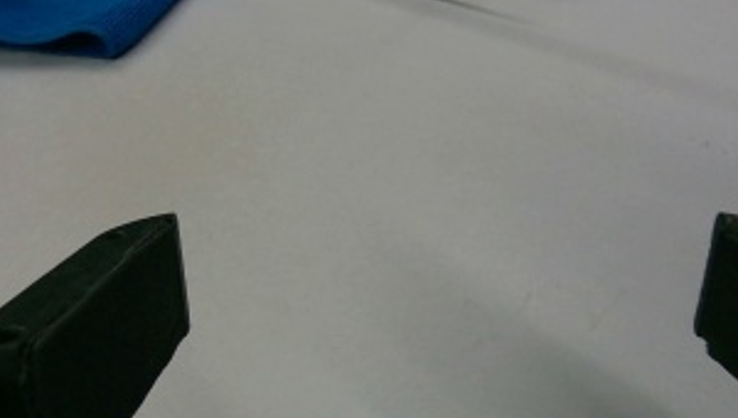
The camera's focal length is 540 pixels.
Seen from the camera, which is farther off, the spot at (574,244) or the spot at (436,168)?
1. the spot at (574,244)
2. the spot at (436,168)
2. the spot at (436,168)
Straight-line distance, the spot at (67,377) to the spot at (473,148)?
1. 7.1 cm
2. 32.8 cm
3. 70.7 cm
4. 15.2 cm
4. 15.2 cm
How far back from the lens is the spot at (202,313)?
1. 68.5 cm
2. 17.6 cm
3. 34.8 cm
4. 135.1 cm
2. 17.6 cm
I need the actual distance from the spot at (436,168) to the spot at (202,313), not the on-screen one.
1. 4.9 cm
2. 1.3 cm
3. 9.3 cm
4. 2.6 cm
3. 9.3 cm
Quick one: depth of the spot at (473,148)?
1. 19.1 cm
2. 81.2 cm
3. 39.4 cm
1. 19.1 cm
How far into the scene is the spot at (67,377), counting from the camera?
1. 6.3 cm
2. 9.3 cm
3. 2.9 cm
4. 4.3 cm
1. 6.3 cm
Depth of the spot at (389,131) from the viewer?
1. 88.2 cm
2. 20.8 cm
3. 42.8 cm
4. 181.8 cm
2. 20.8 cm
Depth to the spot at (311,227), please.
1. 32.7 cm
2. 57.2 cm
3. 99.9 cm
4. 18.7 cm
4. 18.7 cm
